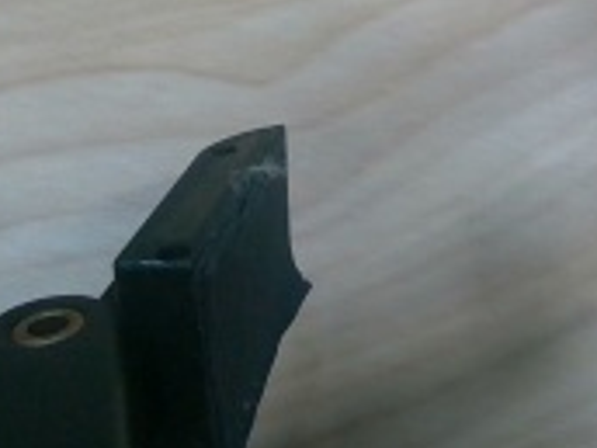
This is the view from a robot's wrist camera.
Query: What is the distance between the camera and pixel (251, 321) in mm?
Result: 85 mm
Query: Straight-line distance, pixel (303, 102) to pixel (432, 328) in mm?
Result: 46 mm
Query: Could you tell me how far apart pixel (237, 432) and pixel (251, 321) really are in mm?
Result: 12 mm
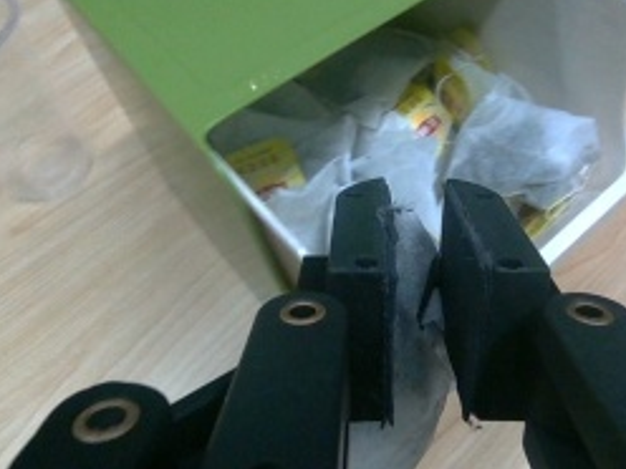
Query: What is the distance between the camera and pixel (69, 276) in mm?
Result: 283 mm
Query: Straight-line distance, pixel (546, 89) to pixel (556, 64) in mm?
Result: 13 mm
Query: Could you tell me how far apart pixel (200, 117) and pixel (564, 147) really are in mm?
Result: 136 mm
